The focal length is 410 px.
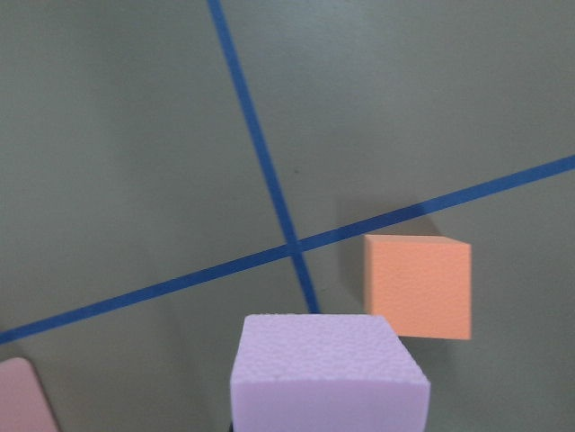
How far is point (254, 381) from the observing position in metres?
0.107

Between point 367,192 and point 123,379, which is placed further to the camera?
point 123,379

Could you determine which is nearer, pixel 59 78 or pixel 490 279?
pixel 490 279

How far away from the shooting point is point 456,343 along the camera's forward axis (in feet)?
1.107

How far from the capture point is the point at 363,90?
33.9 cm

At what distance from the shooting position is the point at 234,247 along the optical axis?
1.162 feet

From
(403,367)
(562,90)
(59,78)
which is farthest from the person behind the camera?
(59,78)

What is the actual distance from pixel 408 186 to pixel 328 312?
0.123 m

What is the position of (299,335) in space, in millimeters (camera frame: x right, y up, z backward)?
(4, -37, -127)

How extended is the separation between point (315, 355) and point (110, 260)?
298 mm

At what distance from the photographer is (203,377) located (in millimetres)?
360

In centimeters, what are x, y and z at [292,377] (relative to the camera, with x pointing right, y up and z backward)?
(0.1, -4.2, -10.7)

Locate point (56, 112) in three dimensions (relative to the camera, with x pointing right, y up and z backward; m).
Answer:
(-0.205, 0.091, -0.367)

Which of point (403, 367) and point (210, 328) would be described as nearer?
point (403, 367)

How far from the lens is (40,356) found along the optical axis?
375mm

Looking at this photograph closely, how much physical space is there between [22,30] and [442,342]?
1.485 ft

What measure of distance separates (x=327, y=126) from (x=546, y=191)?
0.180 metres

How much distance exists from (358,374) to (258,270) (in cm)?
24.8

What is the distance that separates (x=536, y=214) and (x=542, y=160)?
0.140 ft

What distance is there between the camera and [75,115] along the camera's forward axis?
1.198ft

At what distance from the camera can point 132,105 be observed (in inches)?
14.17

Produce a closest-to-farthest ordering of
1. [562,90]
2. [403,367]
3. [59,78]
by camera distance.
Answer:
1. [403,367]
2. [562,90]
3. [59,78]

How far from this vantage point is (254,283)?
0.353 metres
